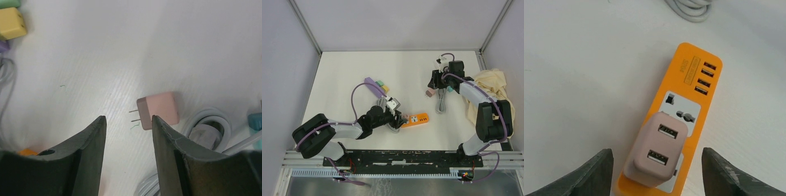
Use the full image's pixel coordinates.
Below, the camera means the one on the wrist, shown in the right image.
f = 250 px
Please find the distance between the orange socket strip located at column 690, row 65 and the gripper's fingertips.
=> 11.5cm
